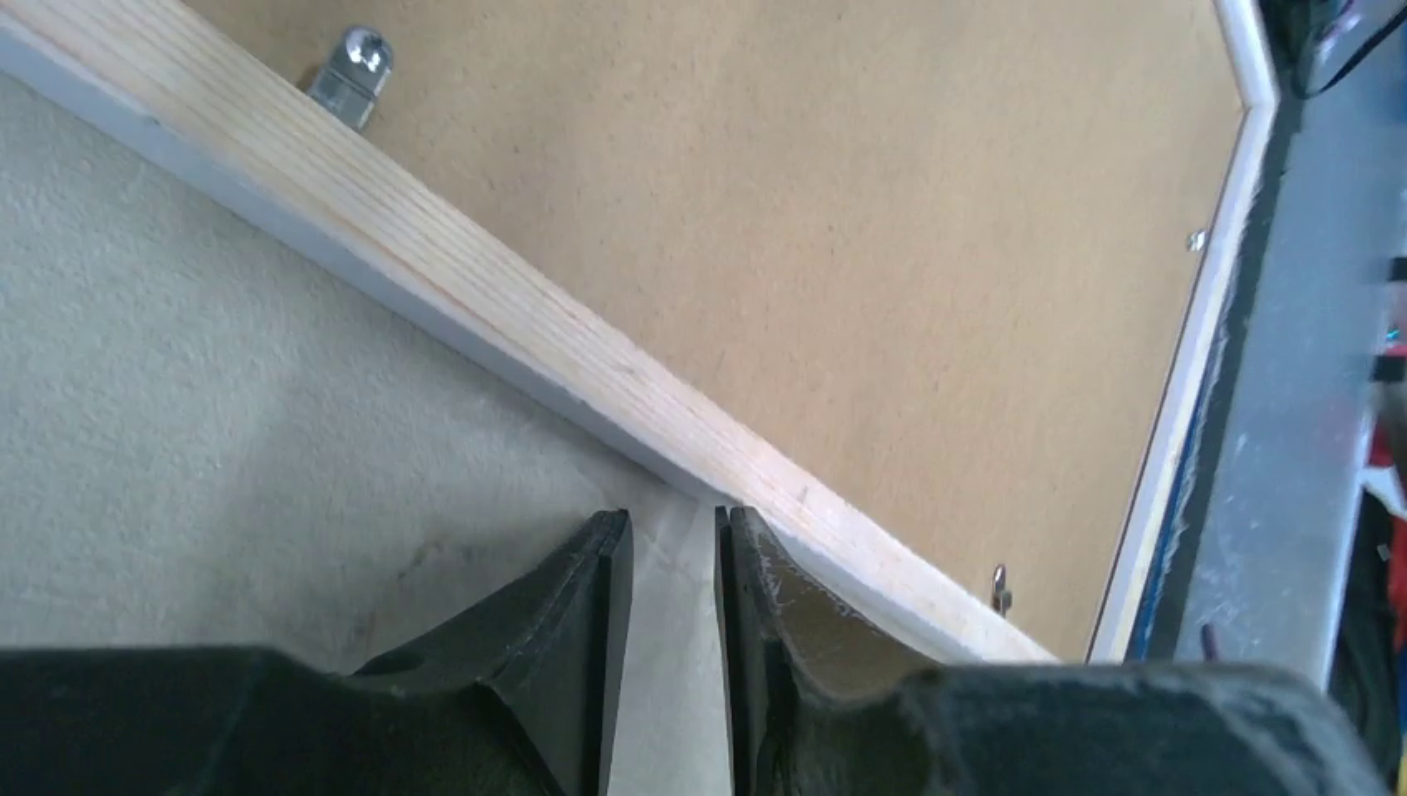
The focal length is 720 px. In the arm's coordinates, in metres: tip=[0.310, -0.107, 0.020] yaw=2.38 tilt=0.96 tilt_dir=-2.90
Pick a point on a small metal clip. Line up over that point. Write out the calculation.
Small metal clip: at (349, 82)
Going straight down, the gripper lands at: (649, 516)
Gap right in the image: about -0.061 m
Gap up in the image: about 0.074 m
Image right, in the arm's axes = (cos(yaw), sin(yaw)) = (cos(2.38), sin(2.38)) = (-0.724, 0.690)
Image up, in the arm's axes = (-sin(yaw), cos(yaw)) = (-0.690, -0.724)
Move = gap right * image right + gap up * image up = -0.061 * (-0.724, 0.690) + 0.074 * (-0.690, -0.724) = (-0.007, -0.096) m
Target = tip + move = (0.310, -0.107) + (-0.007, -0.096) = (0.303, -0.203) m
Distance to move = sqrt((-0.007)^2 + (-0.096)^2) = 0.096 m
Already lined up (within 0.02 m)? 0.096 >= 0.02, so no
